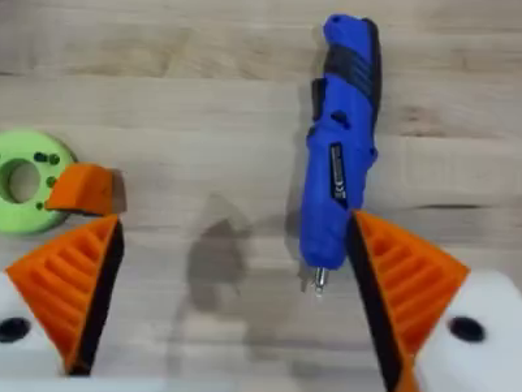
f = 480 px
How wide do my fingers need to spread to hold the screwdriver located at 339,136, in centimetres? Tell me briefly.
Around 5.5cm, I'd say.
The screwdriver located at 339,136 length, in centimetres? Tell me briefly.
19.9cm.
From where this photo was taken, how far away is the screwdriver located at 339,136, in centimetres? Tell me briefly.
Approximately 36.2cm.
